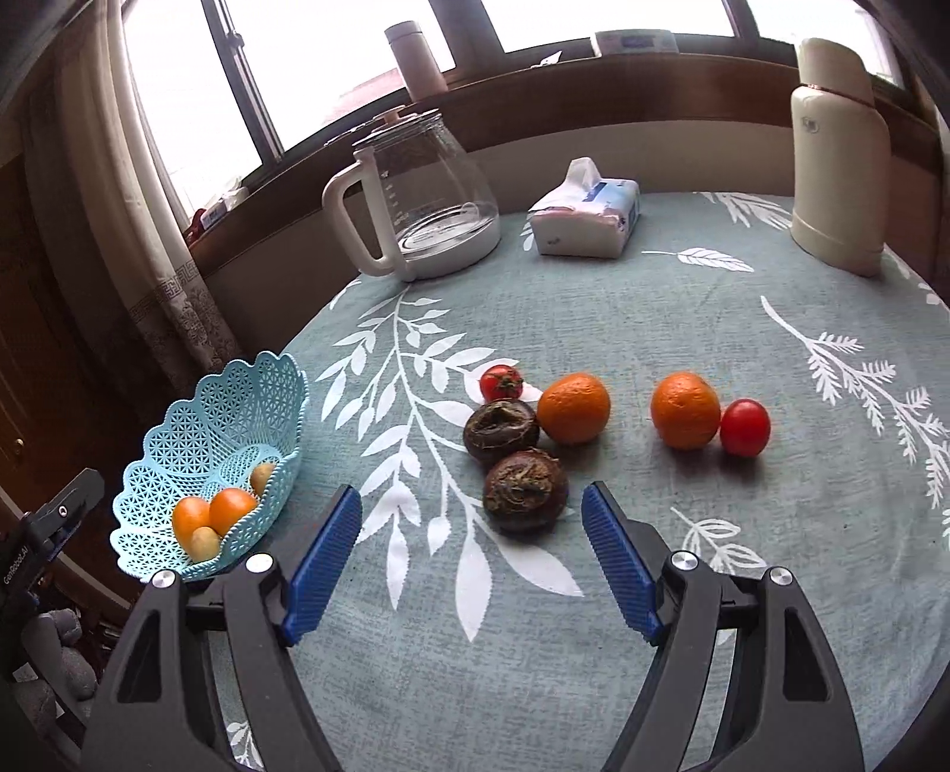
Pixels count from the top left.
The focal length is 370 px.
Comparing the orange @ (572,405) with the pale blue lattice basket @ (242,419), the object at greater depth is the pale blue lattice basket.
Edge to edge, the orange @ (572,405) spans 3.8cm.
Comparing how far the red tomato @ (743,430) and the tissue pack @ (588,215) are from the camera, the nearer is the red tomato.
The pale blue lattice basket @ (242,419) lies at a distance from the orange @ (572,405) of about 28.6cm.
